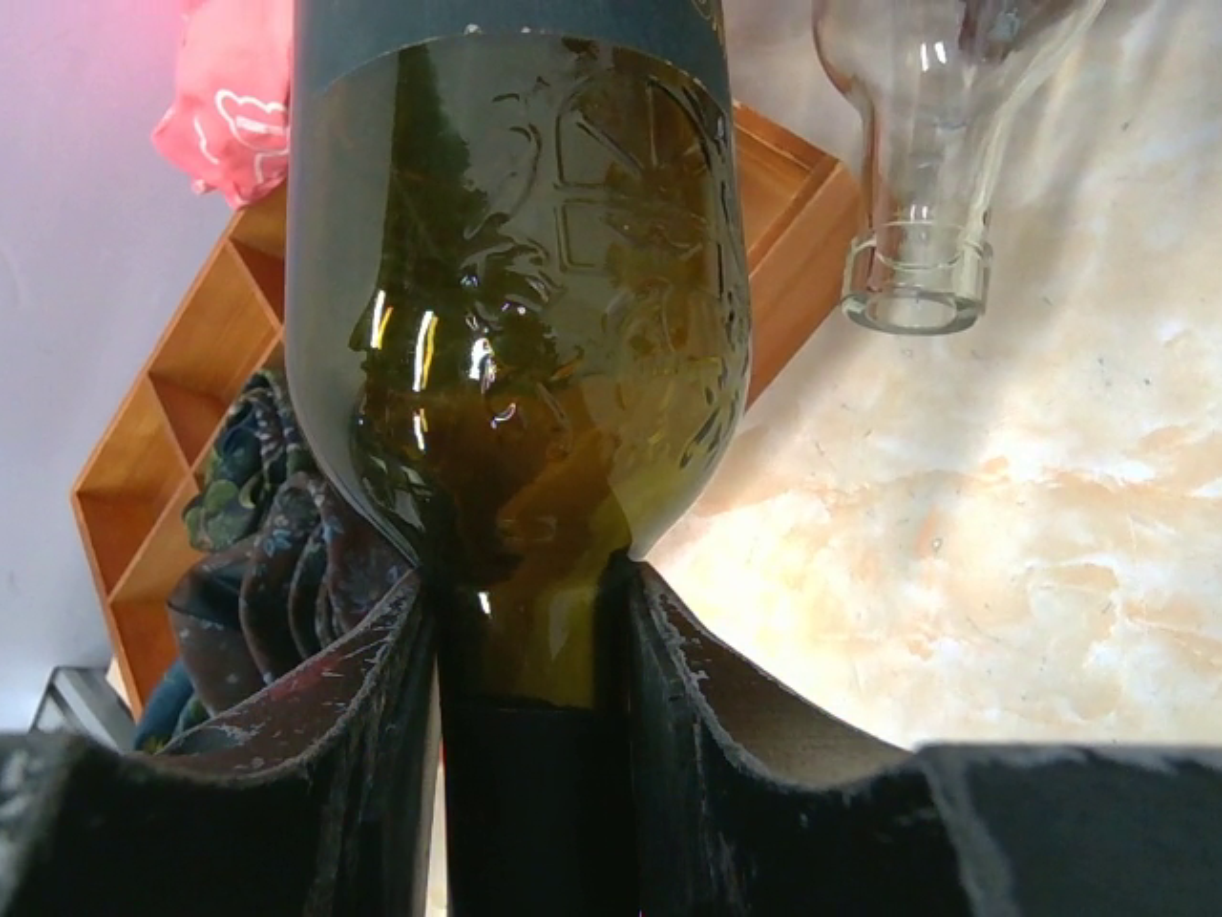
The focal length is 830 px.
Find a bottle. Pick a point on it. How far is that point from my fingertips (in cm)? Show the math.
Where the fingertips would meet: at (539, 578), depth: about 14.9 cm
Bottle: at (518, 319), depth: about 10.4 cm
Forward = object depth - fingertip depth = 10.4 - 14.9 = -4.5 cm
Right of the fingertips: about -0.2 cm
Down from the fingertips: about -3.9 cm
Distance = sqrt(forward^2 + right^2 + down^2) = sqrt((-4.5)^2 + (-0.2)^2 + (-3.9)^2) = 6.0 cm
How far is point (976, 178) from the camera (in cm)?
17.3
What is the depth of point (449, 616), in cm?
11.6
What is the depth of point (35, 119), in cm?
42.0
